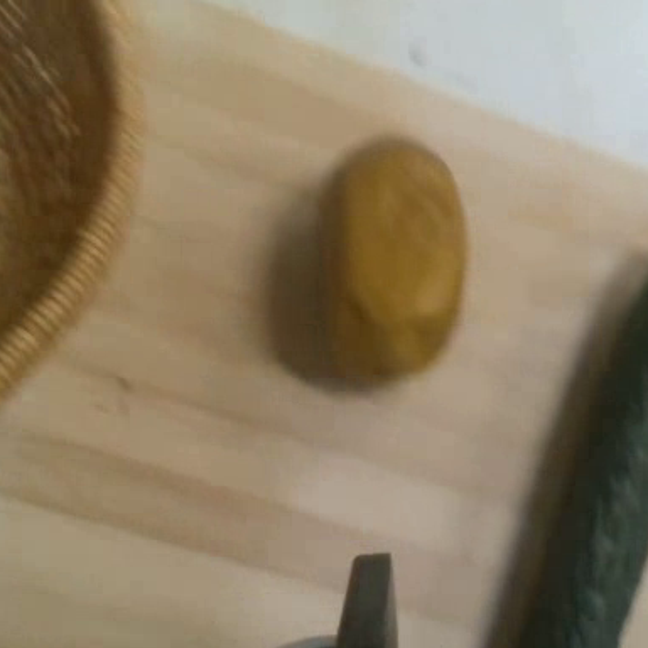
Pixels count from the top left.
Which side of centre, right or left, is the only one the cucumber is absent from?
Answer:
Left
To move the view from the potato over to the cucumber, should the camera pan right or left?
Answer:
Right
Were the photo printed and hung upside down on a wall, which of the potato or the cucumber would be seen nearer the floor?
Answer:
The potato
